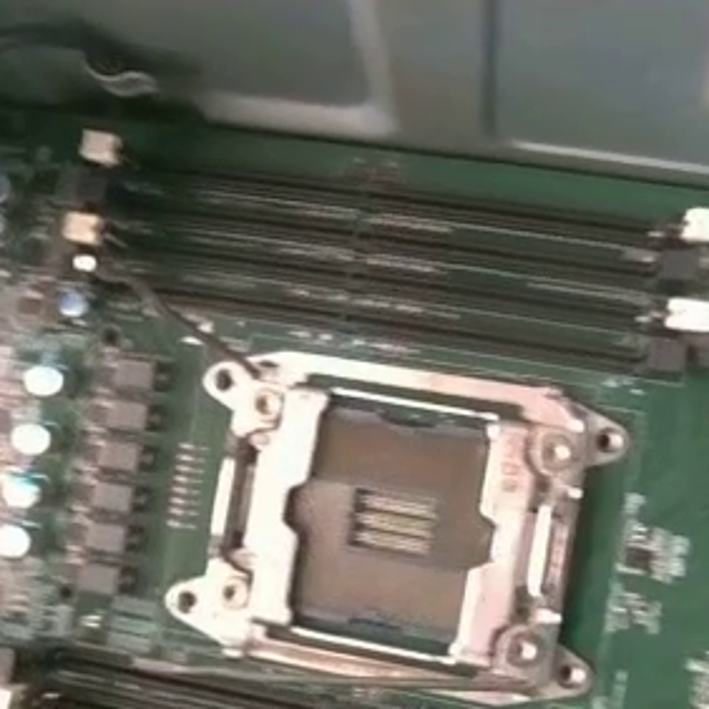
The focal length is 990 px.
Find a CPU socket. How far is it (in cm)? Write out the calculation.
Position in the image: (398, 504)
Endpoints: (218, 497), (566, 553)
Size in the image = sqrt((566 - 218)^2 + (553 - 497)^2) = 352 px
Real size ≈ 8.4 cm
Depth = focal length * real size / size in the image = 990 * 8.4 / 352 = 23.6 cm
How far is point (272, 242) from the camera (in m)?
0.248
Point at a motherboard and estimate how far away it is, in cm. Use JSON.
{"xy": [242, 436], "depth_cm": 24.3}
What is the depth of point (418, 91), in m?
0.216
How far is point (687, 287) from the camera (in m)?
0.223
